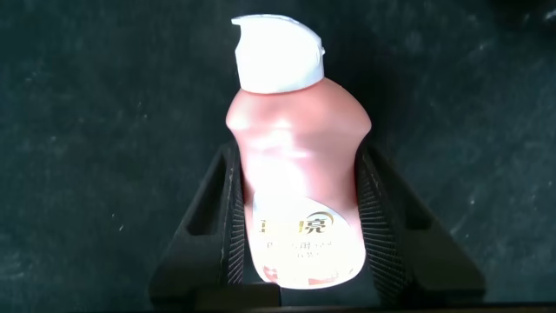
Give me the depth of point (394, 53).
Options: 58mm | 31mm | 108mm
108mm
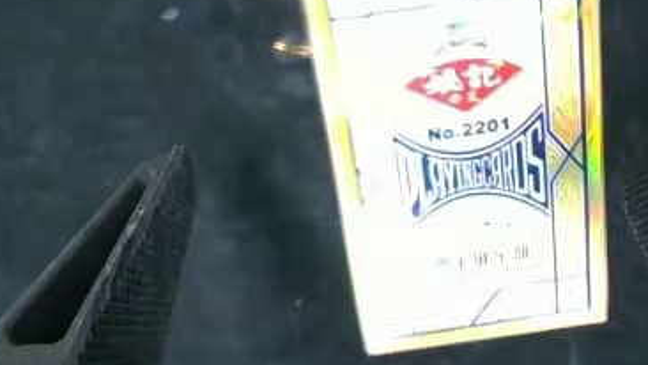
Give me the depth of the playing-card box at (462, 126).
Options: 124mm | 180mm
124mm
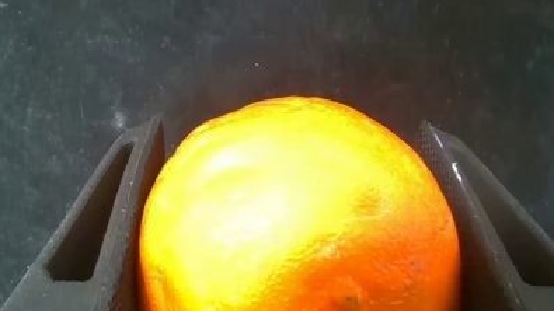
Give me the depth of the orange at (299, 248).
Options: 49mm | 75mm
75mm
